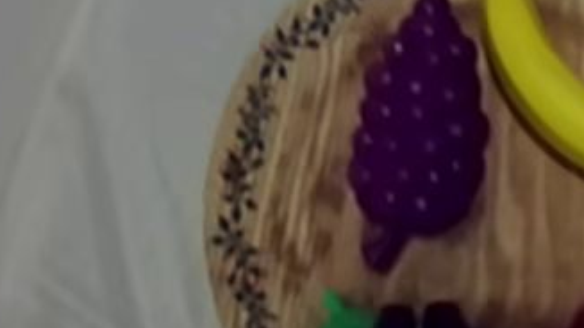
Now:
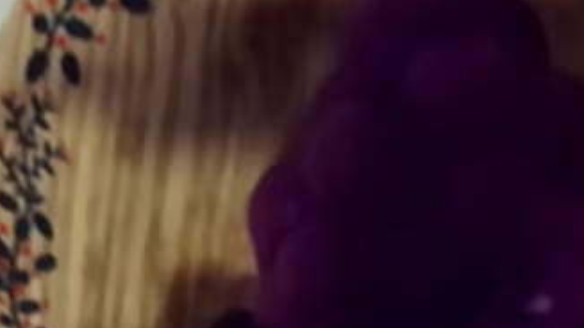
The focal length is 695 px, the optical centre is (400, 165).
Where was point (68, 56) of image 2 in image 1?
[281, 66]
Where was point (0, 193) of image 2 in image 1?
[239, 131]
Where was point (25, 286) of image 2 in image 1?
[244, 177]
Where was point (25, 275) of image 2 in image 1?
[245, 171]
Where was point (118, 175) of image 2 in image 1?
[299, 118]
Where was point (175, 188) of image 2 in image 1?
[325, 123]
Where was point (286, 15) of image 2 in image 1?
[372, 45]
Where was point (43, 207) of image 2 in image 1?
[261, 136]
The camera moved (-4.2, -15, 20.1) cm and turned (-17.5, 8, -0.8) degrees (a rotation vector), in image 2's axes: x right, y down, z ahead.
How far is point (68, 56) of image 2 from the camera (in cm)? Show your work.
Match in image 1: (281, 66)
Lens distortion: too large to triangulate
Depth ≈ 15.4 cm
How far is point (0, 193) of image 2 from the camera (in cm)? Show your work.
Match in image 1: (239, 131)
Lens distortion: too large to triangulate
Depth ≈ 16.6 cm
